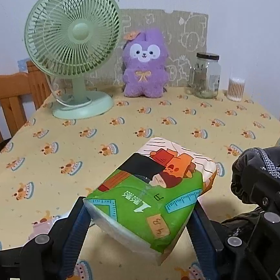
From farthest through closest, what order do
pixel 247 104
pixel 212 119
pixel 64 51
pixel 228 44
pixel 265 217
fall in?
pixel 228 44 > pixel 247 104 > pixel 212 119 > pixel 64 51 > pixel 265 217

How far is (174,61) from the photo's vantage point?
64.9 centimetres

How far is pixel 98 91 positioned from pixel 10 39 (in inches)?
16.38

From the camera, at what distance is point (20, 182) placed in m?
0.276

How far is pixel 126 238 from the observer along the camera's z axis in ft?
0.299

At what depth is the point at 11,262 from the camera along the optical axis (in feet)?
0.189

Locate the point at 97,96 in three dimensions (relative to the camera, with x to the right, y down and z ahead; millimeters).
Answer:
(-120, -123, 546)

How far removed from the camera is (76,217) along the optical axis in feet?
0.297

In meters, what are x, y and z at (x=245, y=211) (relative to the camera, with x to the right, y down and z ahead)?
(0.144, 0.094, 0.229)

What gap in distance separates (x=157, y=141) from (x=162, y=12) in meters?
0.601

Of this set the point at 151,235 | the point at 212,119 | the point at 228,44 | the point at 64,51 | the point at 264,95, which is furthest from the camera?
the point at 264,95

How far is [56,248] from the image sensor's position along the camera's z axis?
2.64 inches

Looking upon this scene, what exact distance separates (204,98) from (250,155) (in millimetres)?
506

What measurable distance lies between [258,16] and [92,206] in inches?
32.56

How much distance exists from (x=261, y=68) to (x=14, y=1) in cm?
97.2

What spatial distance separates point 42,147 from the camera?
14.27 inches

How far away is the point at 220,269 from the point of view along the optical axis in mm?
60

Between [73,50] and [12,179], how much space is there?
270 mm

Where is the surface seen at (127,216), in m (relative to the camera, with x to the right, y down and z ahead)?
(-0.006, 0.039, 0.095)

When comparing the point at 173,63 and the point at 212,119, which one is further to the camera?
the point at 173,63

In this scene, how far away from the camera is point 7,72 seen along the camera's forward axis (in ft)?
1.993

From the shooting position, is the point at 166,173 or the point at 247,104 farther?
the point at 247,104
